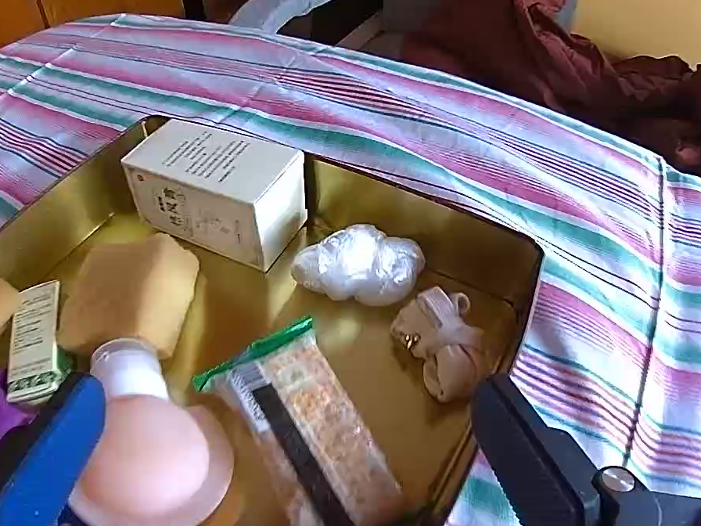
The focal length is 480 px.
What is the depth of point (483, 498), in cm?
17.5
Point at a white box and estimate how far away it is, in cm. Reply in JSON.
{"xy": [227, 192], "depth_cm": 23.9}
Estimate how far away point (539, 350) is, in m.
0.220
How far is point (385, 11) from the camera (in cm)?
89.2
